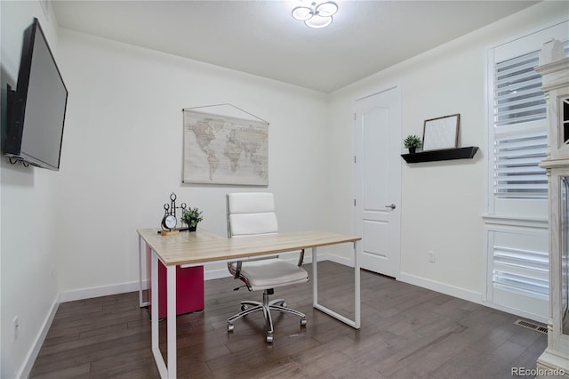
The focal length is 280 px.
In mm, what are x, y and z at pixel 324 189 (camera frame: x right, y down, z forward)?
(684, 8, 4848)

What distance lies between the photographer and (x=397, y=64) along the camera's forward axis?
372 cm

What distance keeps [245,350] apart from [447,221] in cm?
256

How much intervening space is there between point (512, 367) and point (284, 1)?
324 cm

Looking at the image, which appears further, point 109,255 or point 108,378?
point 109,255

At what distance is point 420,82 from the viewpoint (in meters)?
3.49

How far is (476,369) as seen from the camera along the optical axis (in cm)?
181

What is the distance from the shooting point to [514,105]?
2.67 metres

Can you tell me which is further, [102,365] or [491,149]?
[491,149]

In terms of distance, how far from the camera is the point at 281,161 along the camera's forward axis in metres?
4.38

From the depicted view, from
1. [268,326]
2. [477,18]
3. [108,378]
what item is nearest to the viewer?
[108,378]

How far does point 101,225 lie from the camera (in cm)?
307

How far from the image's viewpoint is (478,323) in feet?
8.05

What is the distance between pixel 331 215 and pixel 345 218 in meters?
0.33

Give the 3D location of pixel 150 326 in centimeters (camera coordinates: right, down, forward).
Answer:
(-114, 117, 239)

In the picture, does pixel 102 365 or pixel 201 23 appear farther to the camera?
pixel 201 23

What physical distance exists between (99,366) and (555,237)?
9.71 feet

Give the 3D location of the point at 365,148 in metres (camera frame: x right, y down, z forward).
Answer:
(1.22, -0.62, 4.20)

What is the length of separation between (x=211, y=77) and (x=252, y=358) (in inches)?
130

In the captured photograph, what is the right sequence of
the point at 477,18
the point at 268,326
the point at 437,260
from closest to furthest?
the point at 268,326 → the point at 477,18 → the point at 437,260

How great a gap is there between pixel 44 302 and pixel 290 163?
10.8ft

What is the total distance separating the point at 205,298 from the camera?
3033 mm

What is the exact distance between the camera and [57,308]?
8.85ft
